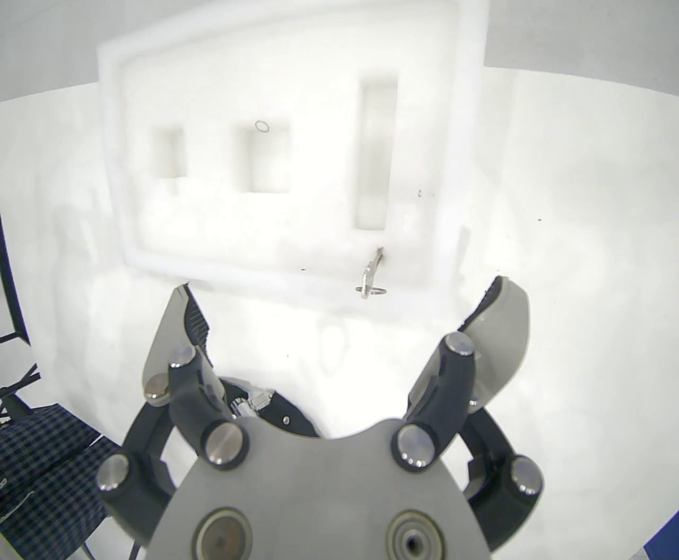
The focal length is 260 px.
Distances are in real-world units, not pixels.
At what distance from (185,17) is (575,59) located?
268 millimetres

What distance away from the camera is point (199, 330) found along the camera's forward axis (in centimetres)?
10.5

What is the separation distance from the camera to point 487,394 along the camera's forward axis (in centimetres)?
8.0

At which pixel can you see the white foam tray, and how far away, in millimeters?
[113, 158], 227 millimeters

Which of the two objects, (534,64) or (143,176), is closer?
(534,64)

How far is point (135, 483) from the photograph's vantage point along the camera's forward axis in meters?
0.062

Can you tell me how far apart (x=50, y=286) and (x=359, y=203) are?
53.0cm

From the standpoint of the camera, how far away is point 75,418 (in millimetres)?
690

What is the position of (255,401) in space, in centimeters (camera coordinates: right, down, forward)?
(-8.5, 14.8, 28.8)

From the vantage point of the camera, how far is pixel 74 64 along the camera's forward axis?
0.888 ft

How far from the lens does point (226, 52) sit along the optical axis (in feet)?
0.612

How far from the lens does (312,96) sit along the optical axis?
180 millimetres

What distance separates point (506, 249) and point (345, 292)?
12.7cm

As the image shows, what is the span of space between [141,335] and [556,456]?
19.61 inches

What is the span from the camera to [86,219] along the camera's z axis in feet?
1.062

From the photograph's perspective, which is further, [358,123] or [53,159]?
[53,159]

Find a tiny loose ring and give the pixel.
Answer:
[262, 127]

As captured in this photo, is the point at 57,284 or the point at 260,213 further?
the point at 57,284

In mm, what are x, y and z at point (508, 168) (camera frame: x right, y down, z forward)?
(122, -70, 166)

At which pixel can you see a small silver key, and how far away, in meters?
(371,276), 0.184 meters
